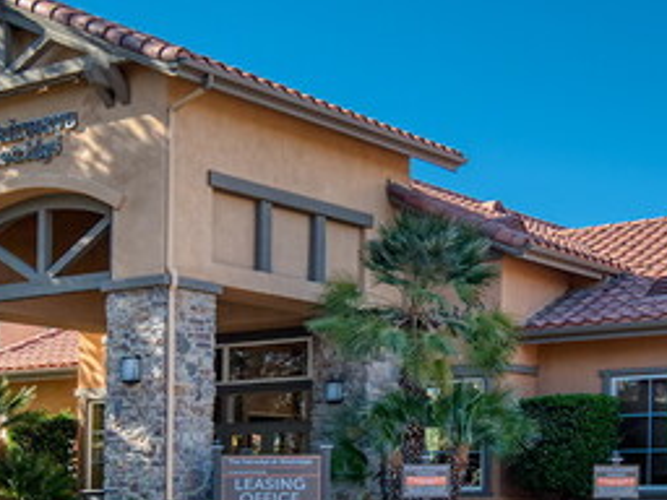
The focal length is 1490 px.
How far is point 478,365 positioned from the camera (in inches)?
778

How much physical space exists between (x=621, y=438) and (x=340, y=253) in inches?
197

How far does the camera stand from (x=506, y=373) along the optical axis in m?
22.8

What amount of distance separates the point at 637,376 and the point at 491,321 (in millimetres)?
3788

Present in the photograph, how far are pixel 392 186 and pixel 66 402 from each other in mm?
10328

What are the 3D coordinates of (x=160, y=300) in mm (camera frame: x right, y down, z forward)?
(-2160, 632, 18932)

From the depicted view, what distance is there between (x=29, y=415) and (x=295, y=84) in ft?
34.9

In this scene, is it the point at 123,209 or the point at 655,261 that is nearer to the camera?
the point at 123,209

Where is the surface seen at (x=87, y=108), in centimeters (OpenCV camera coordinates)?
(-323, -187, 1988)

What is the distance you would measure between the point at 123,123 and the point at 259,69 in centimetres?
217

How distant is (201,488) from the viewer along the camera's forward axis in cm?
1914

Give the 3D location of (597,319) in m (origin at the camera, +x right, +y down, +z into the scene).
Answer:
(3.97, 1.04, 22.25)

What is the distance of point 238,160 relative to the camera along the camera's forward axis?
19.9m

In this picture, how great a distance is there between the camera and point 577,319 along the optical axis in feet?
74.1

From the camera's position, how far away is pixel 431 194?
25.7 m

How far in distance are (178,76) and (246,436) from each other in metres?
7.43

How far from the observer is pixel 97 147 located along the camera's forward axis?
1970 centimetres

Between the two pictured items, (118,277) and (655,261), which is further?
(655,261)

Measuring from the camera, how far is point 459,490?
21057 millimetres

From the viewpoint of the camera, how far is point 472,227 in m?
20.3

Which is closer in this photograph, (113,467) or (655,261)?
(113,467)
